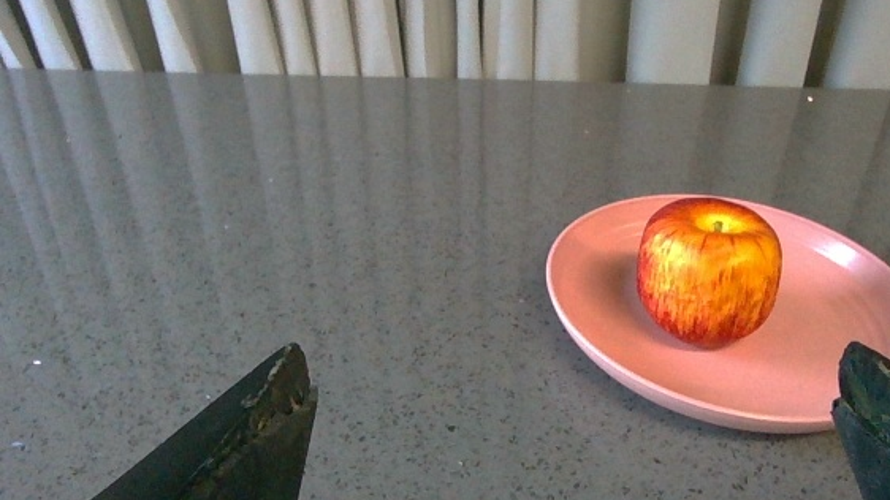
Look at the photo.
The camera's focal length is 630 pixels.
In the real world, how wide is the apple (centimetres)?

6.7

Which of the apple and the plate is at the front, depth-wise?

apple

